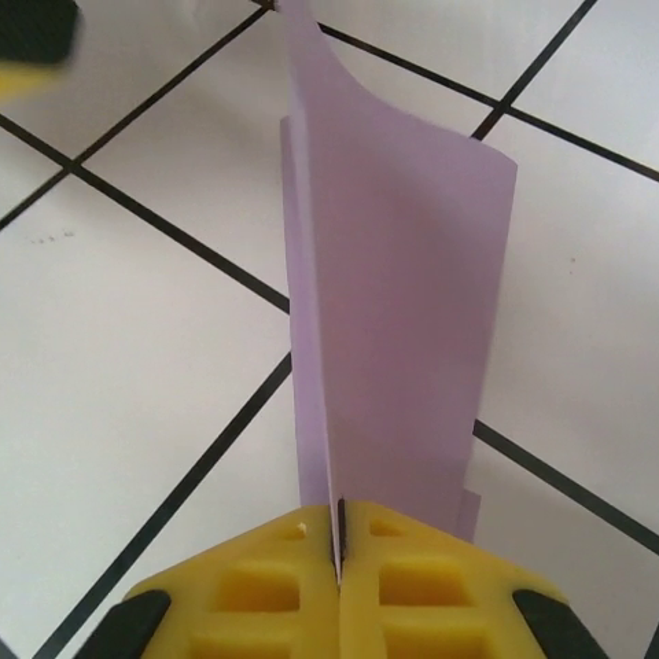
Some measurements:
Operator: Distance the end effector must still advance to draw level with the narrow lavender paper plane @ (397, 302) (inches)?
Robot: Roughly 2.5 in.
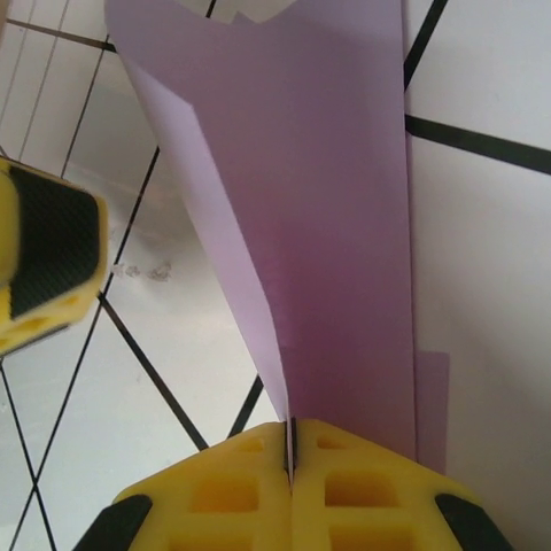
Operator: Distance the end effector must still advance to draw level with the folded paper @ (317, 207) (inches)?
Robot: Roughly 1.4 in.
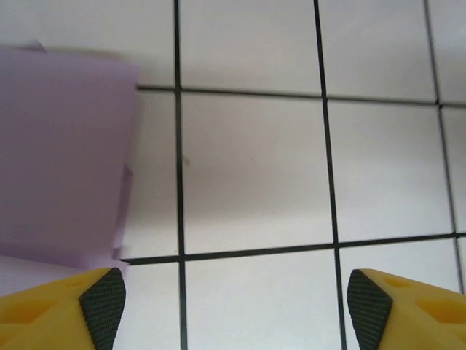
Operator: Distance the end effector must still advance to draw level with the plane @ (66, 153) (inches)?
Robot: Roughly 3.0 in.
